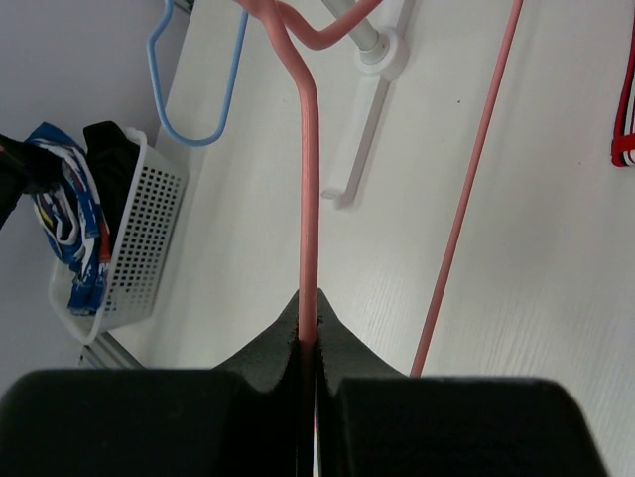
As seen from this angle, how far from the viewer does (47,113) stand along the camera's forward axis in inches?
27.59

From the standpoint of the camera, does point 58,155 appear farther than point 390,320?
Yes

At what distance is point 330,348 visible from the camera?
90 mm

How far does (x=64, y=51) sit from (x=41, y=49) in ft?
0.12

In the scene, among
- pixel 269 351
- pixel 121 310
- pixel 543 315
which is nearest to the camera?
pixel 269 351

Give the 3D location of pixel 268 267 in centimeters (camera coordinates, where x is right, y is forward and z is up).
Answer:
(-6.6, 52.3, -3.5)

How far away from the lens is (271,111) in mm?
572

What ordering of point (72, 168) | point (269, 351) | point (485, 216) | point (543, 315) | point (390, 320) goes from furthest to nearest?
1. point (72, 168)
2. point (390, 320)
3. point (485, 216)
4. point (543, 315)
5. point (269, 351)

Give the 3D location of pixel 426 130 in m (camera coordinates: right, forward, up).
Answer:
(0.115, 0.409, 0.117)

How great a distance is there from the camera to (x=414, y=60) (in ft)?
1.42

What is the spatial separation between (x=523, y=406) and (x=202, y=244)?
0.63 m

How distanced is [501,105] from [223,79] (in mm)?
477

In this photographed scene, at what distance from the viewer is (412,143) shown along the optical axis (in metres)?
0.42

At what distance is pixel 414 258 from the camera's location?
395mm

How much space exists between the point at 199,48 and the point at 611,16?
0.65m

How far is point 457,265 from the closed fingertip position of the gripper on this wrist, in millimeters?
256

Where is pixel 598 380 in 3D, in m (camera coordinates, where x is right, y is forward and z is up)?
(0.210, 0.287, -0.103)

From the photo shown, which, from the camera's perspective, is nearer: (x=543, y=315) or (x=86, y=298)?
(x=543, y=315)

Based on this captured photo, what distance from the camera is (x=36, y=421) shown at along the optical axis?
31 millimetres

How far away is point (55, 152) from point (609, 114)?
0.65 metres

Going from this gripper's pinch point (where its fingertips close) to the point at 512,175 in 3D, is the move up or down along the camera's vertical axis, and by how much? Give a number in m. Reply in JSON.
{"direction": "up", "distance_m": 0.080}

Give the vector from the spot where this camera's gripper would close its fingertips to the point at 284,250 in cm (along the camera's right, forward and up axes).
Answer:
(-4.0, 36.0, 0.8)

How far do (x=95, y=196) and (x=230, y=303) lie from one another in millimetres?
250

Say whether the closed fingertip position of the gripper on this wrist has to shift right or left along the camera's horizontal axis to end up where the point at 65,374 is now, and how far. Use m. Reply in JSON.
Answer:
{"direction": "left", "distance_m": 0.018}

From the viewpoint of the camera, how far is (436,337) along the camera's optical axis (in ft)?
1.21

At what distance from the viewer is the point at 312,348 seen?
0.09 m

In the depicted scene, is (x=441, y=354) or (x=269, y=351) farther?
(x=441, y=354)
